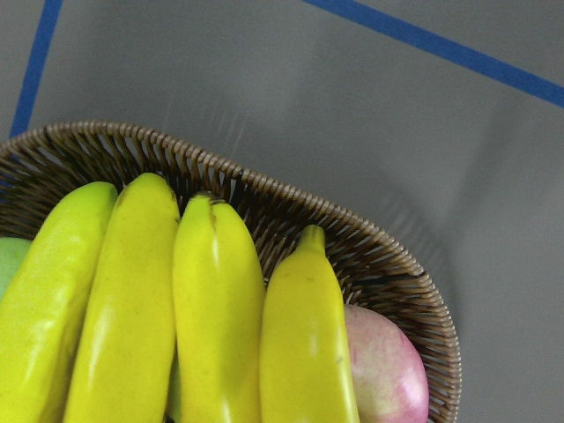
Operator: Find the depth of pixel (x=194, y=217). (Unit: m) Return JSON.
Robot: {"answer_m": 0.175}
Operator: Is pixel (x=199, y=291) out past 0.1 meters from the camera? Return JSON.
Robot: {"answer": true}
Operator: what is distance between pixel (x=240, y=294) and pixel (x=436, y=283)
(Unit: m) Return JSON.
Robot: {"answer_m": 0.141}
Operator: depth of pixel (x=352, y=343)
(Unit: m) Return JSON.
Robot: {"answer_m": 0.179}
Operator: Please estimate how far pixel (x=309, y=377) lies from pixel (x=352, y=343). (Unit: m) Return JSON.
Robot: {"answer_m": 0.035}
